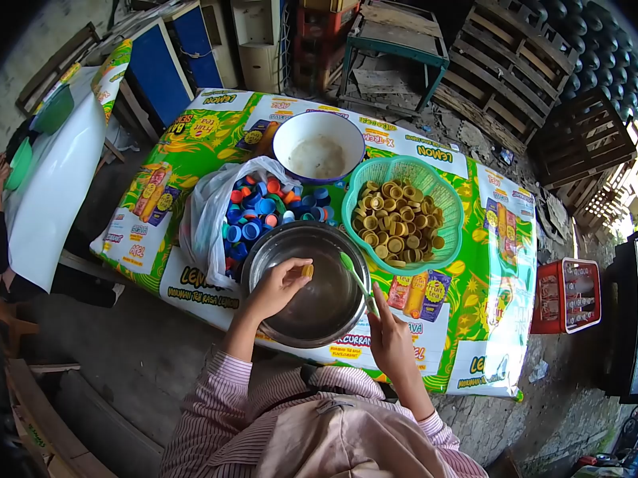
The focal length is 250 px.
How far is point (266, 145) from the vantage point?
0.601 m

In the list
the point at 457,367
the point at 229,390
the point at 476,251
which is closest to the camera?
the point at 229,390

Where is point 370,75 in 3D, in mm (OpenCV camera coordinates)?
(447, -1495, 1830)

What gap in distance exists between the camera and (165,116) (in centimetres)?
117.8

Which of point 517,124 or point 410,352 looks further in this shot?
point 517,124

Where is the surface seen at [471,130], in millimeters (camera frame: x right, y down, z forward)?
(1282, -946, 1652)

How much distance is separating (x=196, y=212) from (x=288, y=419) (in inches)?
16.22

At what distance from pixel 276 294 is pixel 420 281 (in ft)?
1.061

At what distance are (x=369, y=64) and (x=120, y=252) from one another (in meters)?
2.425

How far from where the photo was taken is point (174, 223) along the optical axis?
53.6 centimetres

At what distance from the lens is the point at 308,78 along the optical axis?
1.608 meters

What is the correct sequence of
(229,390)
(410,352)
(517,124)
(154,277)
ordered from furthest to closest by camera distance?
1. (517,124)
2. (154,277)
3. (410,352)
4. (229,390)

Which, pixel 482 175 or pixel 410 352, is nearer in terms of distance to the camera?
pixel 410 352

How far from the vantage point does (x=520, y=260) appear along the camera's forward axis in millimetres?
526

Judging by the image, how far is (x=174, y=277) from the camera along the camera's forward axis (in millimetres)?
485

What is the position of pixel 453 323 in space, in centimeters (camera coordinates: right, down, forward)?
(30.3, 18.8, 47.0)

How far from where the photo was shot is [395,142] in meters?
0.630

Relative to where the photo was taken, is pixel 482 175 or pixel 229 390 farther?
pixel 482 175

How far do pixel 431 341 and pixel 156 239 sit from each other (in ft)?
2.261

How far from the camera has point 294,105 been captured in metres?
0.672

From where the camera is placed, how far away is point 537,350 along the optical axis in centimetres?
119.3

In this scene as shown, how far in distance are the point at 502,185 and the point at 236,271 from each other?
795 millimetres

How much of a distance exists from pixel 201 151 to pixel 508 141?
2289 mm
